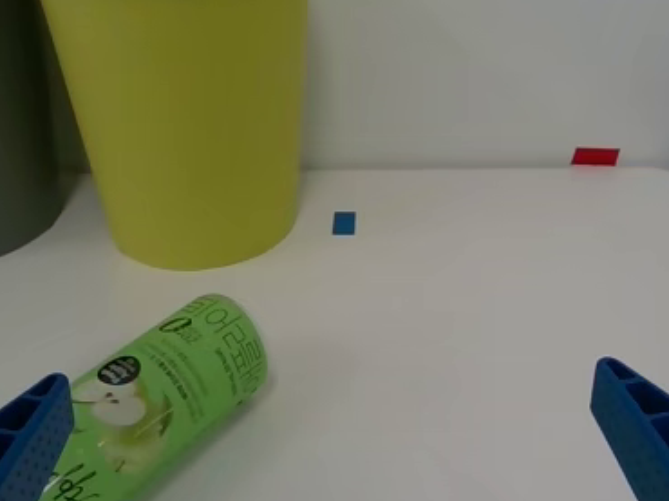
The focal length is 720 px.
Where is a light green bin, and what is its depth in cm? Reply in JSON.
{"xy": [183, 102], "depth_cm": 46.7}
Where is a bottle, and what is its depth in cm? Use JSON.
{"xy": [145, 424], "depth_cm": 34.2}
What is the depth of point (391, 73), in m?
0.652
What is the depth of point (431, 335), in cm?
47.3
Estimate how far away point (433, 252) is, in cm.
56.2
